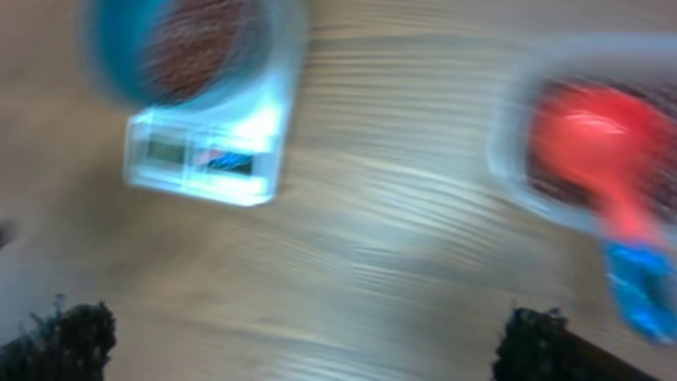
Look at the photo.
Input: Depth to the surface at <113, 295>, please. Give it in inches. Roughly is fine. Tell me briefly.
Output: The depth of the surface at <113, 295> is 17in.
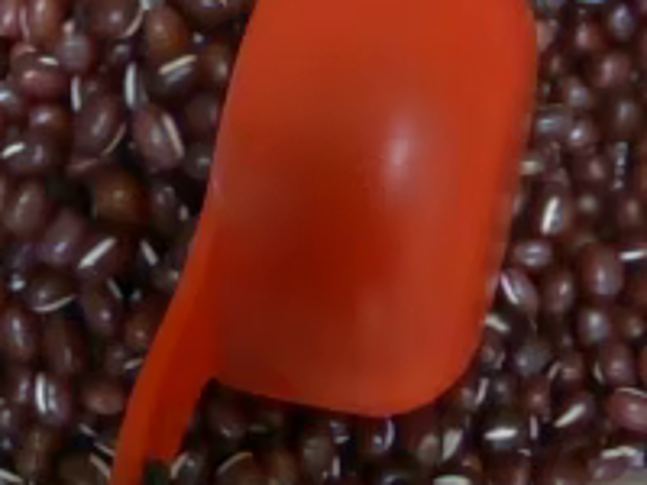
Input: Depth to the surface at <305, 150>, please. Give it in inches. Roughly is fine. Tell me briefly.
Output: The depth of the surface at <305, 150> is 5in.
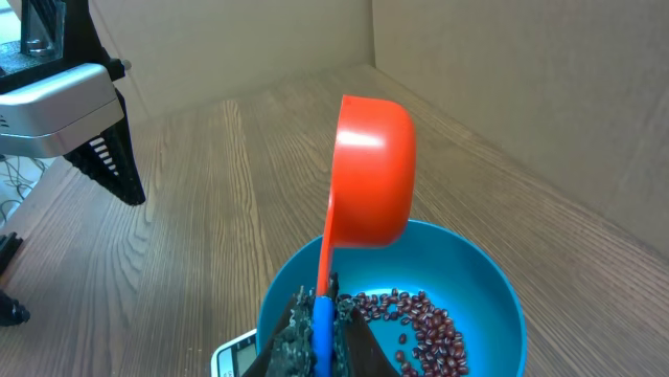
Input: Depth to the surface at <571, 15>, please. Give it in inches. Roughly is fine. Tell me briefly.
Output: The depth of the surface at <571, 15> is 14in.
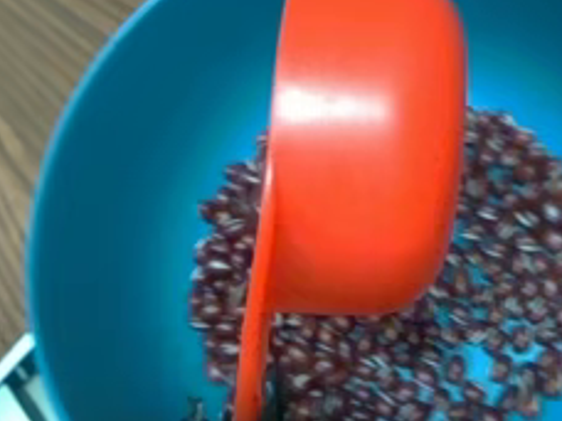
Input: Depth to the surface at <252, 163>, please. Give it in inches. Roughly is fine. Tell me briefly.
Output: The depth of the surface at <252, 163> is 10in.
